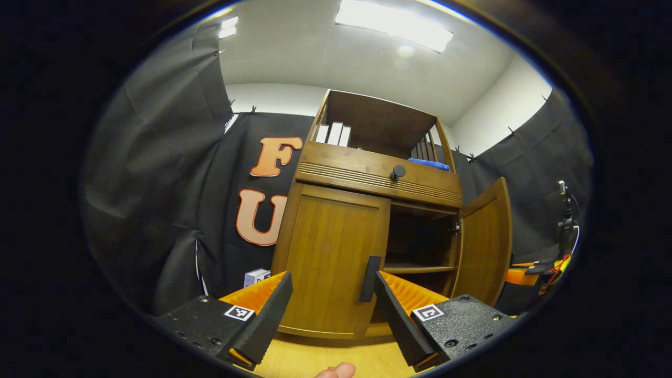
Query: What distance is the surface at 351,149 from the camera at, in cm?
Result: 53.0
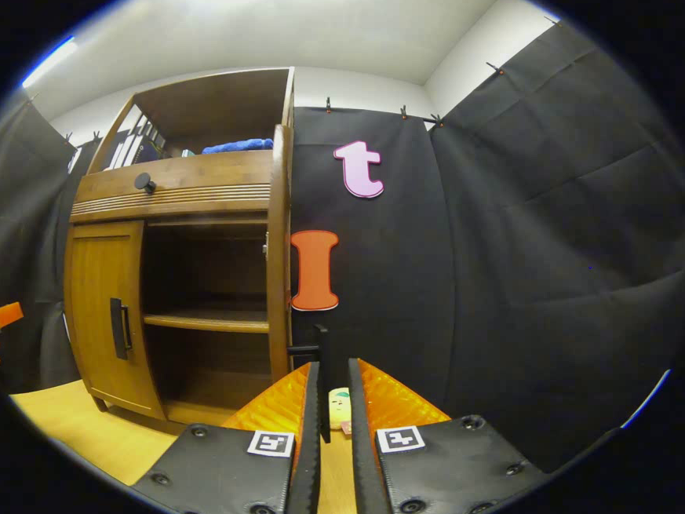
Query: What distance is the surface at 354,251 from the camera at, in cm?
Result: 100.1
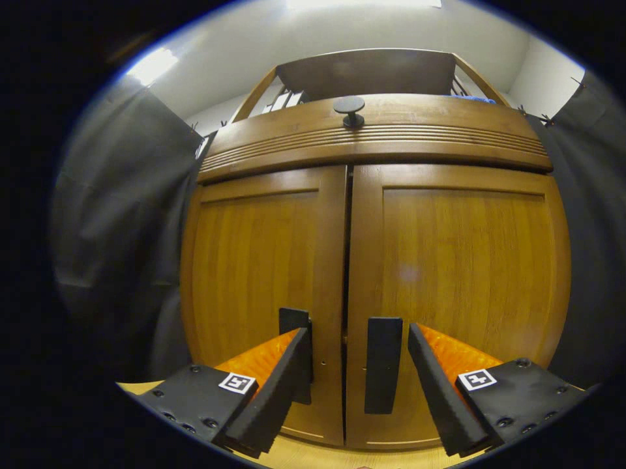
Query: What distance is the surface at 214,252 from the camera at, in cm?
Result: 28.8
